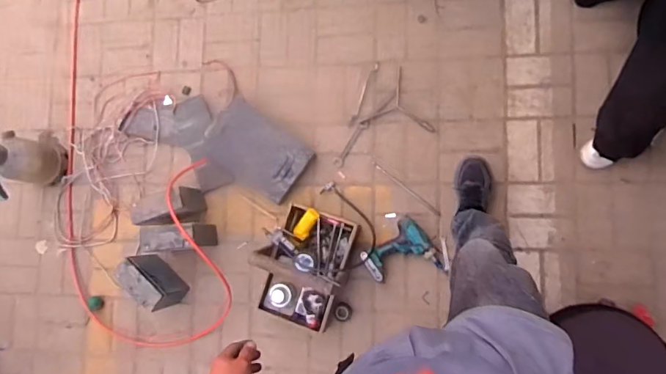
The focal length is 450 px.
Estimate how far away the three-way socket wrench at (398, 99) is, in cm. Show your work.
Opposite edges: (358, 124), (432, 125)
True size across the line of sight ≈ 23.8 cm
Size in the image = √((432 - 358)² + (125 - 124)²) = 74 px
Depth = focal length × true size / size in the image = 450 × 23.8 / 74 = 144.7 cm
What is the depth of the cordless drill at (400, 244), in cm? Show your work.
Opposite edges: (404, 215), (443, 271)
True size across the line of sight ≈ 20.9 cm
Size in the image = √((443 - 404)² + (271 - 215)²) = 68 px
Depth = focal length × true size / size in the image = 450 × 20.9 / 68 = 138.3 cm
